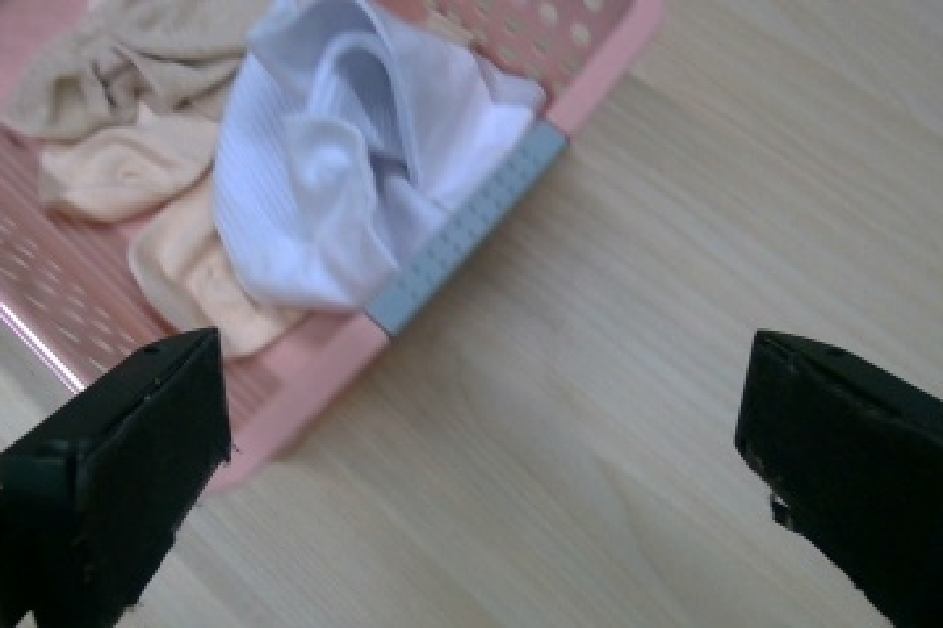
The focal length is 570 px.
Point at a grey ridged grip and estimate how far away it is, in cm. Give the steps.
Location: (471, 227)
Endpoints: (379, 324), (555, 132)
Apparent size = sqrt((555 - 379)**2 + (324 - 132)**2) = 260 px
Physical size ~ 7.6 cm
Depth = focal length * physical size / apparent size = 570 * 7.6 / 260 = 16.7 cm
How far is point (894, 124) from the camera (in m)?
0.26
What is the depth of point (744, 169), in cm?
25.7
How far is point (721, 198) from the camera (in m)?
0.25
